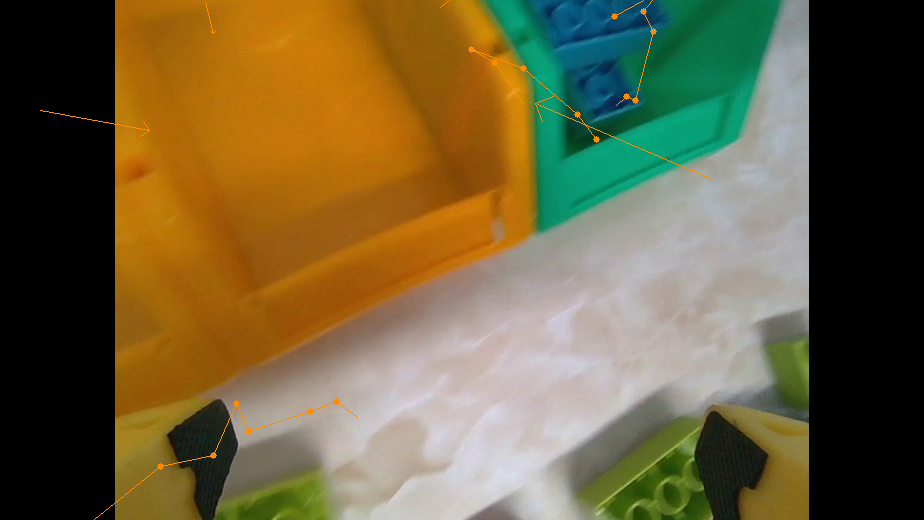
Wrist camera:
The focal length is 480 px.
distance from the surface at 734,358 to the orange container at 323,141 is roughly 22.5 cm
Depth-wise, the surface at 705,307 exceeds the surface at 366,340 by 3.6 cm.
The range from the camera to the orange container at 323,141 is 21.7 cm.
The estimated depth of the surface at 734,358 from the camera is 23.5 cm.
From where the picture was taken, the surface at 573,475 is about 20.6 cm away.
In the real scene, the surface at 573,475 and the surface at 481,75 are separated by 16.8 cm, point to point.
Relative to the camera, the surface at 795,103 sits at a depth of 28.3 cm.
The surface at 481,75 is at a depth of 16.1 cm.
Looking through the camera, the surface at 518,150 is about 16.8 cm away.
